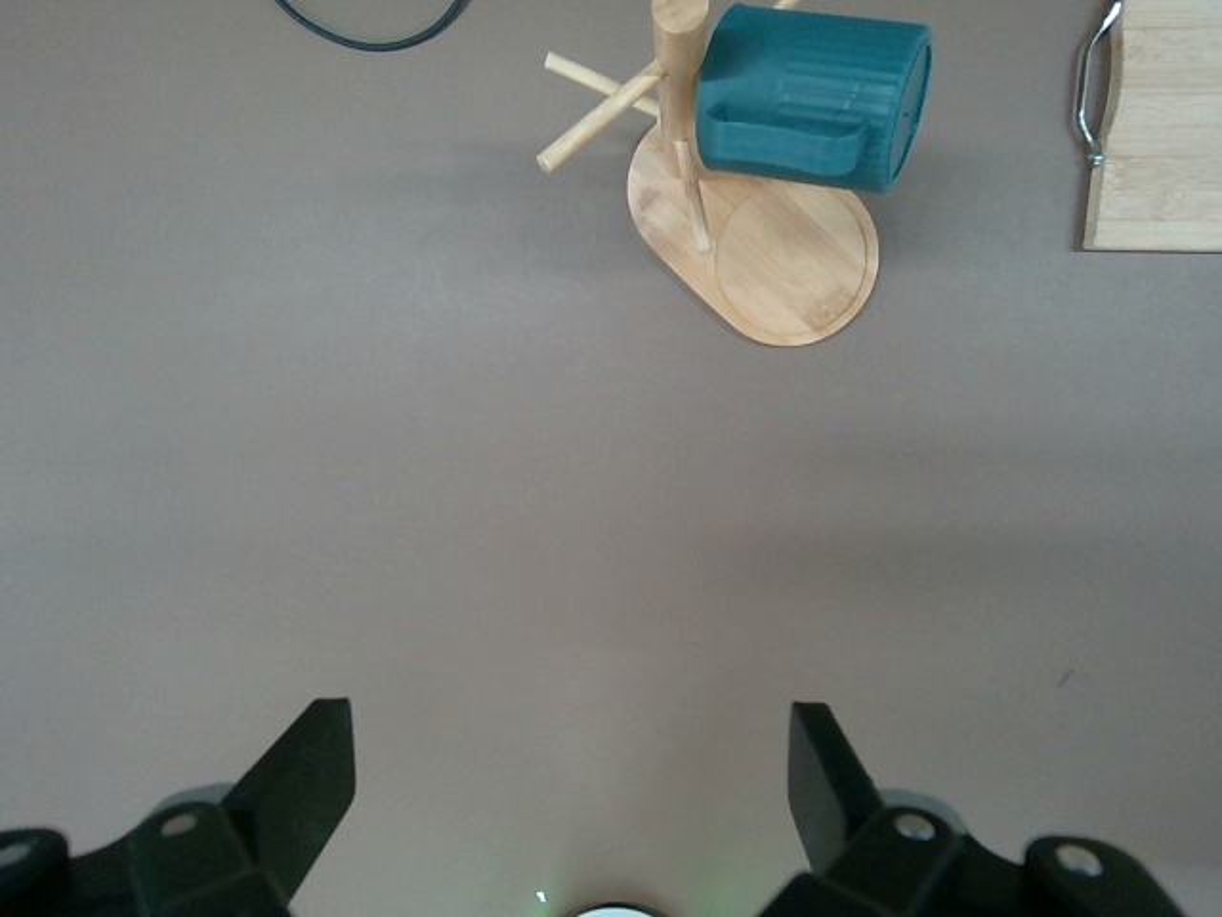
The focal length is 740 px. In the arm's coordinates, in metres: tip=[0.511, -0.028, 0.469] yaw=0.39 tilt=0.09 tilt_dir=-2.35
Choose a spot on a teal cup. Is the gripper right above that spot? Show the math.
Teal cup: pixel (808, 96)
Spot straight below the gripper: (649, 471)
Error right in the image ≈ 0.087 m
Error up in the image ≈ 0.210 m
Image right, in the arm's axes = (cos(yaw), sin(yaw)) = (cos(0.39), sin(0.39)) = (0.925, 0.380)
Image up, in the arm's axes = (-sin(yaw), cos(yaw)) = (-0.380, 0.925)
Move = error right × image right + error up × image up = 0.087 × (0.925, 0.380) + 0.210 × (-0.380, 0.925) = (0.001, 0.227) m
Target = tip + move = (0.511, -0.028) + (0.001, 0.227) = (0.512, 0.199) m
Distance to move = √(0.001² + 0.227²) = 0.227 m
Lined up (within 0.02 m)? 0.227 ≥ 0.02, so no
